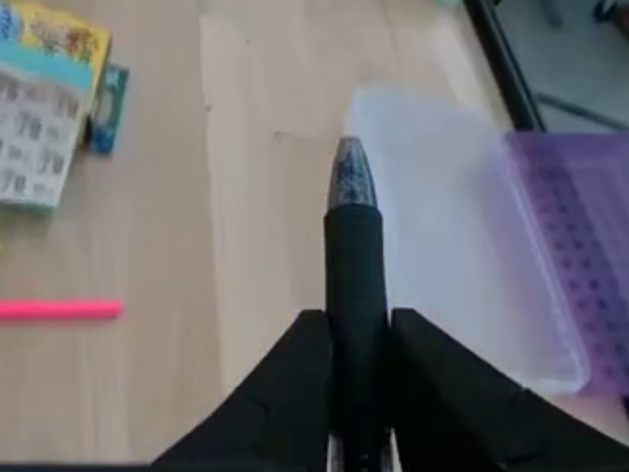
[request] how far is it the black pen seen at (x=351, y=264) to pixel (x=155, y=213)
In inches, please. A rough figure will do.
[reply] roughly 10 in
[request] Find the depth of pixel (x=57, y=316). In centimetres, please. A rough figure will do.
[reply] roughly 28 cm
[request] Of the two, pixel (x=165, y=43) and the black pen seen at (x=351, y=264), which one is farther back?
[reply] pixel (x=165, y=43)
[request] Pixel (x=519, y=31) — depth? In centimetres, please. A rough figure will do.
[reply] roughly 262 cm
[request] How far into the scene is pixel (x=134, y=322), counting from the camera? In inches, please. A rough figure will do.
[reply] roughly 12 in
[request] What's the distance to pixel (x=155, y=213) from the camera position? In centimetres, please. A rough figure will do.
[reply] roughly 34 cm
